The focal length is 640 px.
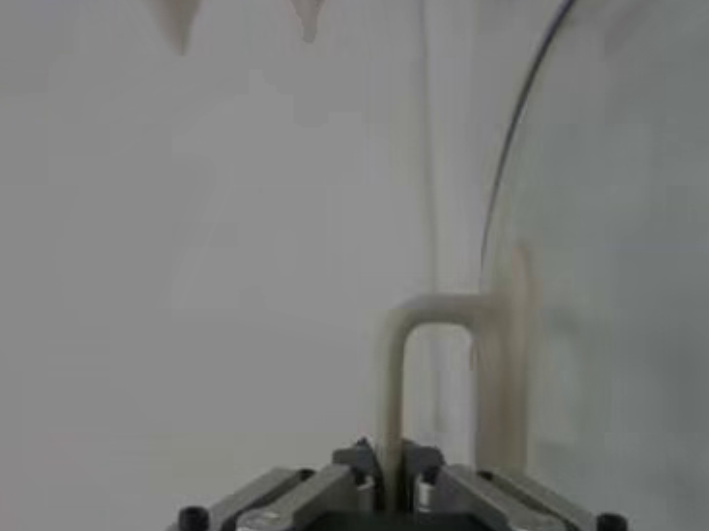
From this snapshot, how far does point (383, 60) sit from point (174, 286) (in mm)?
281

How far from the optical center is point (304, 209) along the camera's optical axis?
587mm

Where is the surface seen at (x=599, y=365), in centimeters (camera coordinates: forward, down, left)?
(28.6, 4.6, -11.2)

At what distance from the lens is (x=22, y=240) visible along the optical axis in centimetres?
57.0

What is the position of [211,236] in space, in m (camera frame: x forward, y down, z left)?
(0.582, -0.026, 0.130)

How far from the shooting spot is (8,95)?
1.871ft

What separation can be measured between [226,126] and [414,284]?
0.22 meters

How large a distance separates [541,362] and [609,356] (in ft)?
0.24

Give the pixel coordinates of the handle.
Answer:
[406, 356]

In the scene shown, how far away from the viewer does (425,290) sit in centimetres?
58.8

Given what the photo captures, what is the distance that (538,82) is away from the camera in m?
0.34

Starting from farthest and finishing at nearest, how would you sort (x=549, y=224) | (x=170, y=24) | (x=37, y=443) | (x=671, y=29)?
(x=37, y=443) > (x=549, y=224) > (x=170, y=24) > (x=671, y=29)

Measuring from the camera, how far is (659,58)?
0.23 meters

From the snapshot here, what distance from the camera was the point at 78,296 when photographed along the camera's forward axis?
1.879 ft

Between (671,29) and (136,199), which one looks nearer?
(671,29)

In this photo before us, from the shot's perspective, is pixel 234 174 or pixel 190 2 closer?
pixel 190 2

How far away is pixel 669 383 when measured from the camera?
0.773 ft

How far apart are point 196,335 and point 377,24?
0.33 metres
